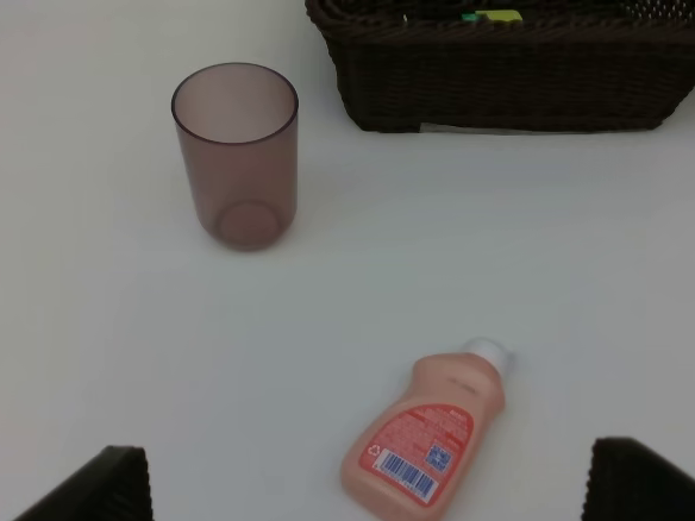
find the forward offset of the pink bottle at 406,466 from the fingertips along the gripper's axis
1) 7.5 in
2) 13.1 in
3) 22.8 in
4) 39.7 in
1
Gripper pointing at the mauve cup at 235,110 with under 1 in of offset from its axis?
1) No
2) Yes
1
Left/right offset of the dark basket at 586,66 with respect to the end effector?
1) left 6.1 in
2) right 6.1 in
2
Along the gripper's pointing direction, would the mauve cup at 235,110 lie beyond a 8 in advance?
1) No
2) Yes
2
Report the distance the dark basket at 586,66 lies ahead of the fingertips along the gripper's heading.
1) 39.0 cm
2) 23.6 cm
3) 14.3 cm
1
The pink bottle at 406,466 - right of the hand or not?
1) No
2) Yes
2
